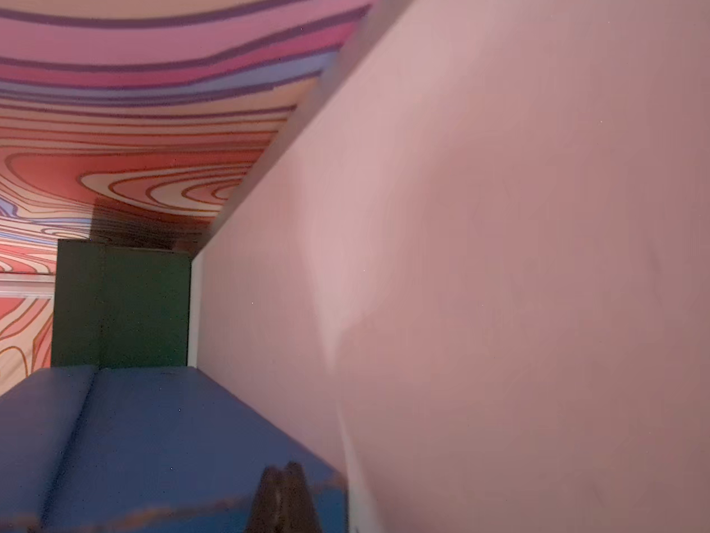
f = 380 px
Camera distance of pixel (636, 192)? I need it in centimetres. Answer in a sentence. It's roughly 5.9 cm from the lens.
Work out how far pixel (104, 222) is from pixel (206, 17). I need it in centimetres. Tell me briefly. 31.1 cm or so.
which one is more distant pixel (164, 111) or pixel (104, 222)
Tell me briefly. Probably pixel (104, 222).
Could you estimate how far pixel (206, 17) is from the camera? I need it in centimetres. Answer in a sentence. It's roughly 14.0 cm from the lens.
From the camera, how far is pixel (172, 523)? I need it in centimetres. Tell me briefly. Roughly 8.7 cm.
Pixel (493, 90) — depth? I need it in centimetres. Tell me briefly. Roughly 7.8 cm.
